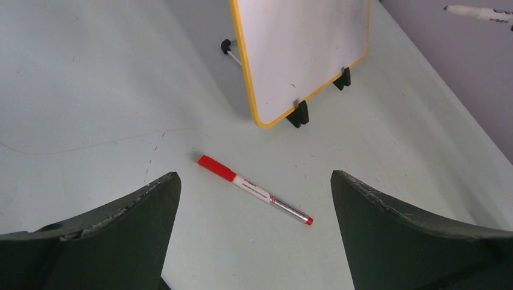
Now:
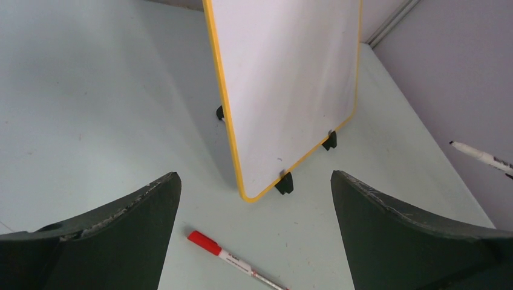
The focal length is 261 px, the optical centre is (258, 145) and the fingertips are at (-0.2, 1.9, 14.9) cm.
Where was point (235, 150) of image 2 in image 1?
[247, 73]
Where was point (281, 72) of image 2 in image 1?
out of view
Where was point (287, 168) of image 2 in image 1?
[301, 97]
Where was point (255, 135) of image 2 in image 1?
[267, 49]
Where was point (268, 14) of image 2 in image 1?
out of view
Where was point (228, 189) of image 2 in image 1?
[239, 119]
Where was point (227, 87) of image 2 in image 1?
out of view
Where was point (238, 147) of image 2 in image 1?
[251, 69]
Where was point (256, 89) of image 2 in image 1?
out of view
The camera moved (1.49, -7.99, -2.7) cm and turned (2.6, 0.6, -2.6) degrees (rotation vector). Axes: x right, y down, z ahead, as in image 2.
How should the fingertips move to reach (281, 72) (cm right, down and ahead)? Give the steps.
Same point in image 1: out of view, so can't triangulate
Depth by eye ≈ 32.8 cm
Right of the camera = (x − centre x) × depth / focal length = (281 − 258) × 32.8 / 261 = 2.9 cm
Down from the camera = (y − centre y) × depth / focal length = (72 − 145) × 32.8 / 261 = -9.2 cm
From the fingertips = (right, down, depth) − fingertips = (2.9, -9.2, 32.8) − (-0.2, 1.9, 14.9) = (3.1, -11.1, 17.9) cm
Between the fingers? no
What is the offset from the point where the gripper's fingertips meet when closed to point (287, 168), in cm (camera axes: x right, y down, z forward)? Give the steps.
Same point in image 1: (301, 97)
Lens distortion: small
Corrected for the turn = (301, 97) rotated by (-2.6, -0.6, 2.6) degrees = (300, 111)
Disparity in y = 111 − 168 = -57 px
Pixels from centre = 111 − 145 = -34 px
Depth = (focal length × move down − pixels from centre × move ahead) / disparity = (261 × (-7.99) − (-34) × (-2.7)) / (-57) = (-2085.39 − 91.8) / (-57) = -2177.19 / (-57) = 38.2 cm
Right of the camera = (x − centre x) × depth / focal length = (287 − 258) × 38.2 / 261 = 4.2 cm
Down from the camera = (y − centre y) × depth / focal length = (168 − 145) × 38.2 / 261 = 3.4 cm
From the fingertips = (right, down, depth) − fingertips = (4.2, 3.4, 38.2) − (-0.2, 1.9, 14.9) = (4.4, 1.5, 23.3) cm
Between the fingers? no
